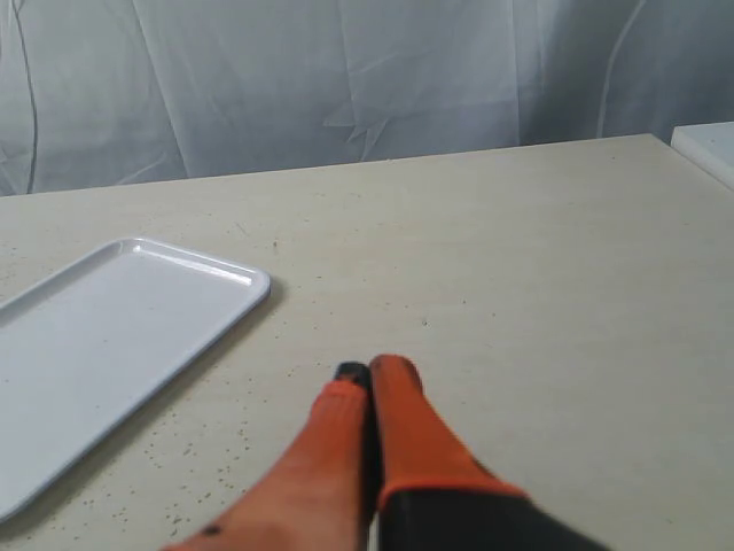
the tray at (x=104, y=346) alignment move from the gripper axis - left by 18.3 centimeters, then down by 12.9 centimeters
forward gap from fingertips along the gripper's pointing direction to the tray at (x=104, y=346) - 25.7 centimeters
